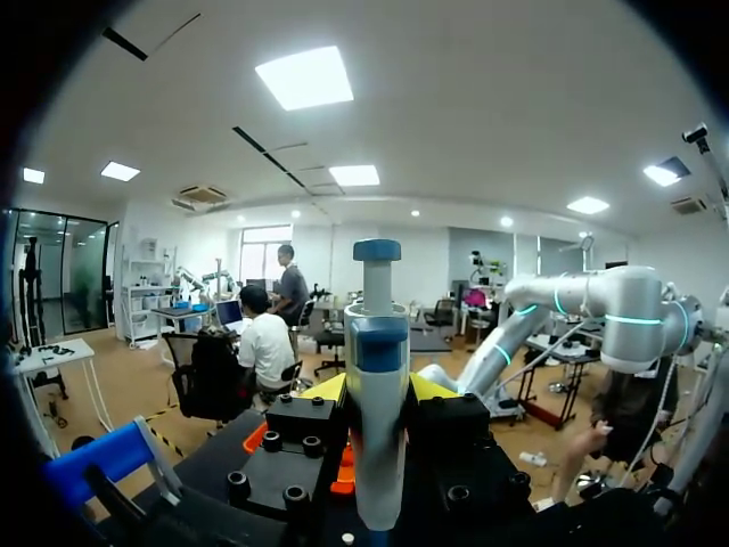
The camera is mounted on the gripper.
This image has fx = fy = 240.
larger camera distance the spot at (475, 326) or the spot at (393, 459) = the spot at (475, 326)
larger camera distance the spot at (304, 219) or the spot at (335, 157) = the spot at (304, 219)
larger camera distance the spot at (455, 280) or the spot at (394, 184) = the spot at (455, 280)
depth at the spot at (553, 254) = 16.3 ft
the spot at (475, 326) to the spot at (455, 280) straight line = 4.7 ft
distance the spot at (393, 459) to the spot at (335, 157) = 9.6 ft
